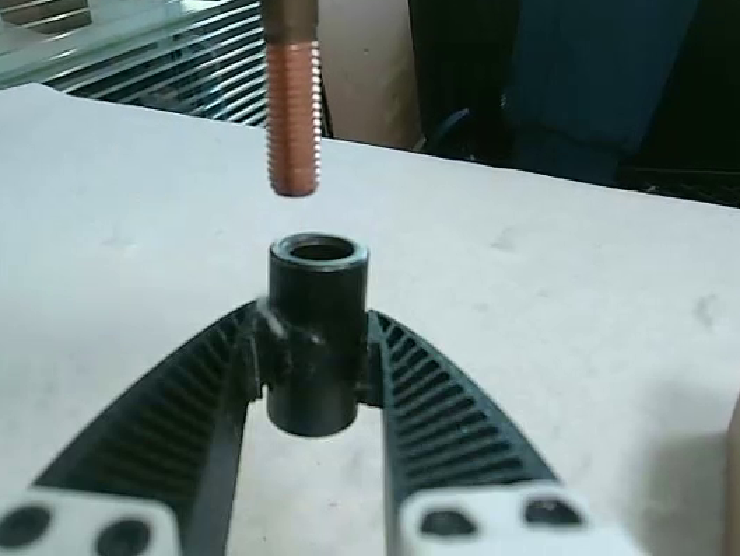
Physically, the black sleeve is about 0.04 meters in length.
